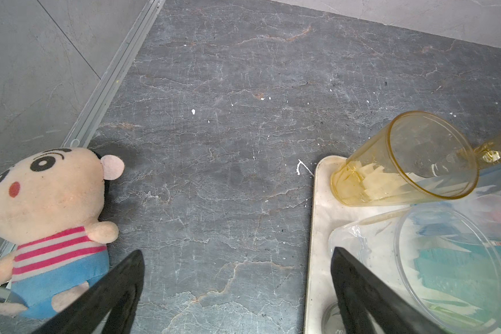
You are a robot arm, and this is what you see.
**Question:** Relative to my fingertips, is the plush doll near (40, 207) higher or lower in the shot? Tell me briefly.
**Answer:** In the shot, the plush doll near (40, 207) appears higher than the fingertips.

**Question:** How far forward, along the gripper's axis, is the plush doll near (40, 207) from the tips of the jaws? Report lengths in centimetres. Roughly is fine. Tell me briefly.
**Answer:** Approx. 9 centimeters.

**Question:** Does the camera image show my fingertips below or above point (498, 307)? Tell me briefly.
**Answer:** In the camera image, the fingertips are above point (498, 307).

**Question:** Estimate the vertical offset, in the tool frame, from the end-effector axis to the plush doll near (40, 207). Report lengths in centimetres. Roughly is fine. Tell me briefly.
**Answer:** Shift 5 centimeters down.

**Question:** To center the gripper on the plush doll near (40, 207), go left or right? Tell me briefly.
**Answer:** I'd say left.

